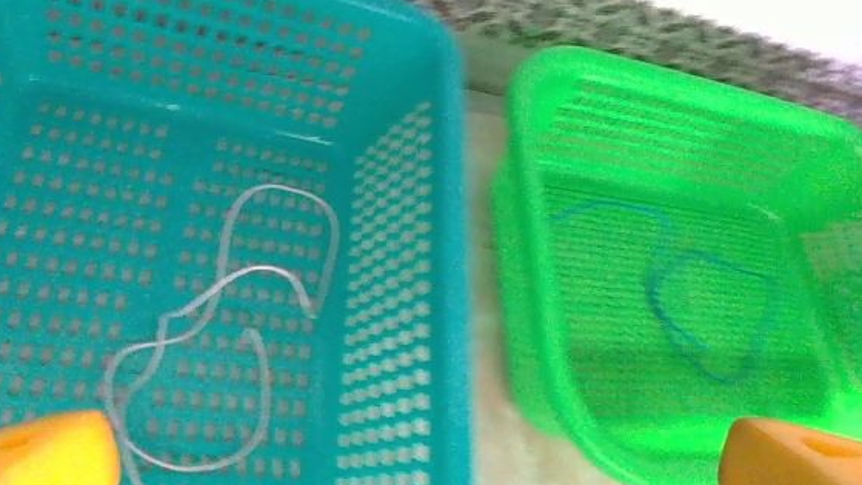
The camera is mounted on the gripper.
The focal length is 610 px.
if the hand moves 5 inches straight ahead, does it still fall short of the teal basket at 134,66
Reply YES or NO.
YES
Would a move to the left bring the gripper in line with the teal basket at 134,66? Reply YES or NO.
YES
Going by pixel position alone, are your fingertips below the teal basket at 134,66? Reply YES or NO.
YES
